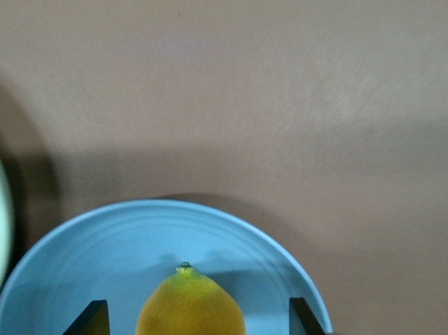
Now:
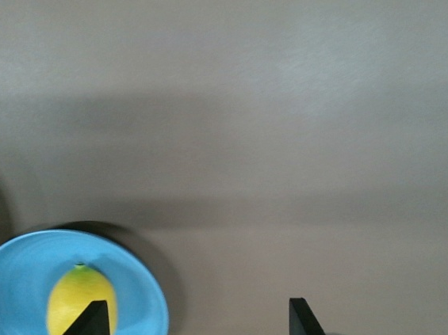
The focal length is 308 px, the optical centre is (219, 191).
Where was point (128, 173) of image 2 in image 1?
[259, 107]
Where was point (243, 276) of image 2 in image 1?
[443, 286]
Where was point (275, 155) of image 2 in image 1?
out of view
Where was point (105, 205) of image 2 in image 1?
[218, 167]
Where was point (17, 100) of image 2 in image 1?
out of view
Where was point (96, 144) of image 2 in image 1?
[208, 59]
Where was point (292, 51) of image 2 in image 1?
out of view
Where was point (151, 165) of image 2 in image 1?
[300, 91]
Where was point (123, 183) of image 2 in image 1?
[250, 126]
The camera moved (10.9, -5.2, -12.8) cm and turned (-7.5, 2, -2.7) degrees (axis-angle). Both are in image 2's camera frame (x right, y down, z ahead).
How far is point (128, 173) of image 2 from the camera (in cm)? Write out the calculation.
Same point in image 1: (259, 107)
Lens distortion: small
Without the rotation = (259, 107) rotated by (7.5, -2, 2.7) degrees = (255, 64)
Shift in x = 255 - 128 = 127 px
Pixels from centre = 255 - 219 = 36 px
Depth = (focal length * move right - pixels from centre * move ahead) / shift = (308 * 10.9 - 36 * (-12.8)) / 127 = (3357.2 - (-460.8)) / 127 = 3818 / 127 = 30.1 cm
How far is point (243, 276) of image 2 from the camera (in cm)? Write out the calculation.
Same point in image 1: (443, 286)
Lens distortion: small
Without the rotation = (443, 286) rotated by (7.5, -2, 2.7) degrees = (417, 251)
Shift in x = 417 - 243 = 174 px
Pixels from centre = 417 - 219 = 198 px
Depth = (focal length * move right - pixels from centre * move ahead) / shift = (308 * 10.9 - 198 * (-12.8)) / 174 = (3357.2 - (-2534.4)) / 174 = 5891.6 / 174 = 33.9 cm
